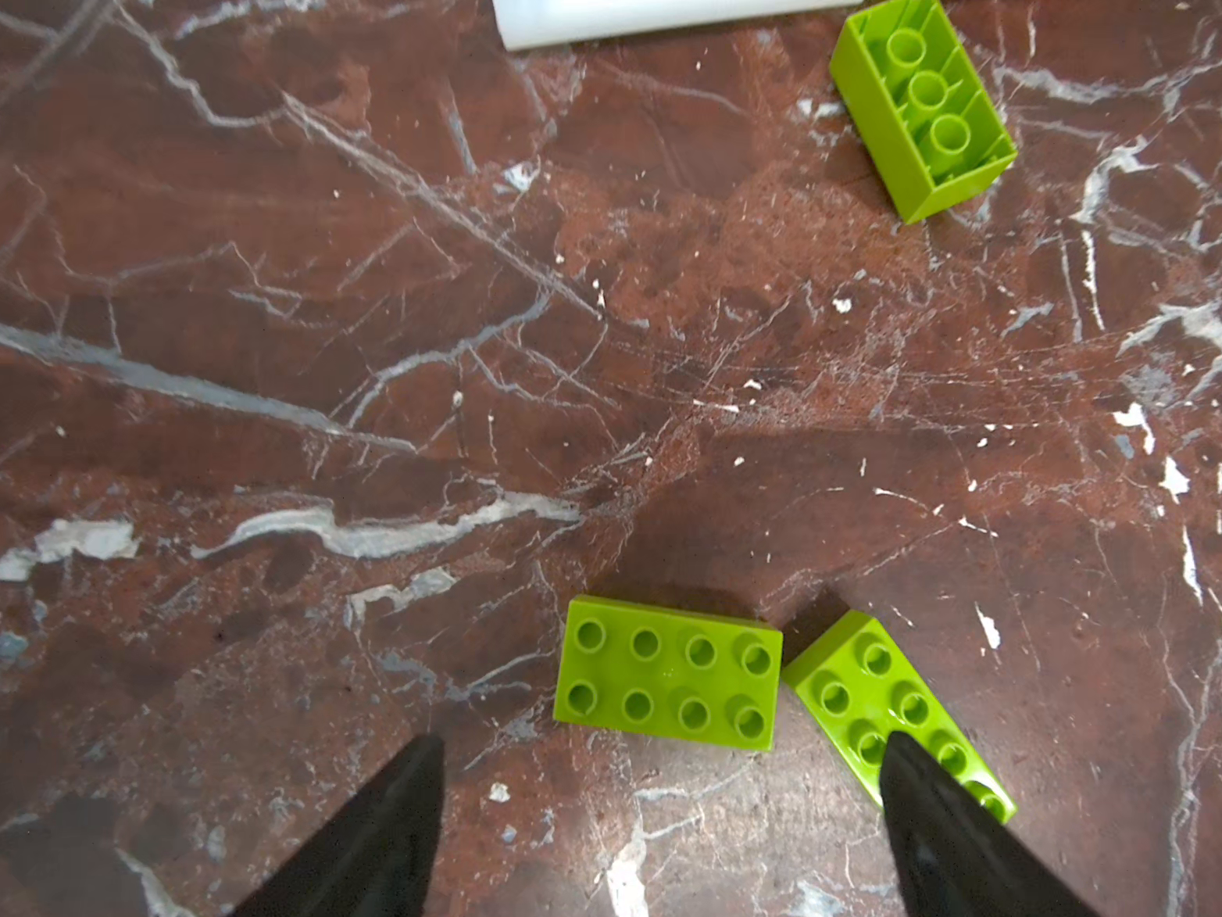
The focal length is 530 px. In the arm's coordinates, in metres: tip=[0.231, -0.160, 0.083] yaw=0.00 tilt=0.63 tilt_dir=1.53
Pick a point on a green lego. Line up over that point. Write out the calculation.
Green lego: pixel (659, 672)
Spot straight below the gripper: (648, 693)
Error right in the image ~ 0.004 m
Error up in the image ~ 0.005 m
Image right, in the arm's axes = (cos(yaw), sin(yaw)) = (cos(0.00), sin(0.00)) = (1.000, 0.000)
Image up, in the arm's axes = (-sin(yaw), cos(yaw)) = (0.000, 1.000)
Move = error right * image right + error up * image up = 0.004 * (1.000, 0.000) + 0.005 * (0.000, 1.000) = (0.004, 0.005) m
New position = tip + move = (0.231, -0.160) + (0.004, 0.005) = (0.235, -0.155) m
Length of the move = sqrt(0.004**2 + 0.005**2) = 0.006 m
Lined up before moving (within 0.02 m)? 0.006 < 0.02, so yes
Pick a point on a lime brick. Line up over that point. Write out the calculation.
Lime brick: pixel (909, 86)
Spot straight below the gripper: (648, 693)
Error right in the image ~ 0.087 m
Error up in the image ~ 0.178 m
Image right, in the arm's axes = (cos(yaw), sin(yaw)) = (cos(0.00), sin(0.00)) = (1.000, 0.000)
Image up, in the arm's axes = (-sin(yaw), cos(yaw)) = (0.000, 1.000)
Move = error right * image right + error up * image up = 0.087 * (1.000, 0.000) + 0.178 * (0.000, 1.000) = (0.087, 0.178) m
New position = tip + move = (0.231, -0.160) + (0.087, 0.178) = (0.318, 0.018) m
Length of the move = sqrt(0.087**2 + 0.178**2) = 0.198 m
Lined up before moving (within 0.02 m)? 0.198 >= 0.02, so no
